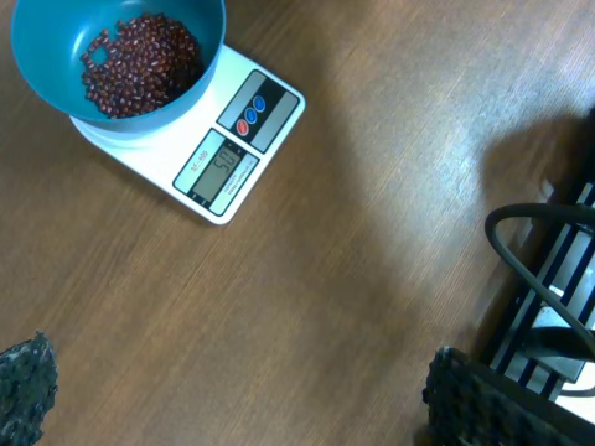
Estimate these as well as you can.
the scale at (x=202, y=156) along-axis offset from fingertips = 297mm
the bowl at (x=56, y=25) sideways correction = left by 168mm
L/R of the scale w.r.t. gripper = left
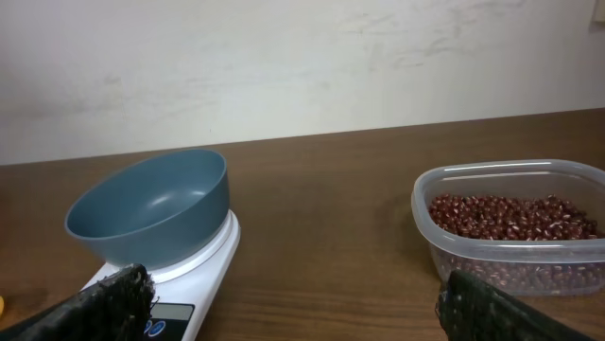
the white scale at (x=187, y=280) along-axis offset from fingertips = 163mm
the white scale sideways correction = left by 115mm
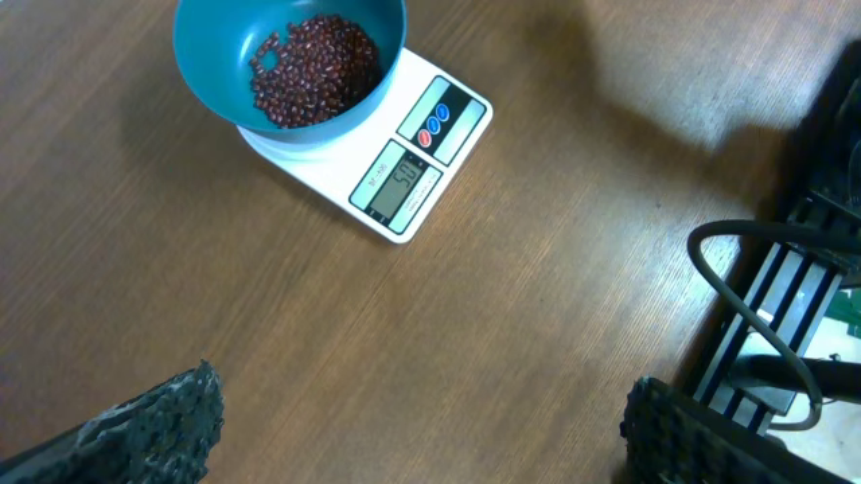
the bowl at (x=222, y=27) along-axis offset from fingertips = 319mm
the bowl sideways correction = left by 168mm
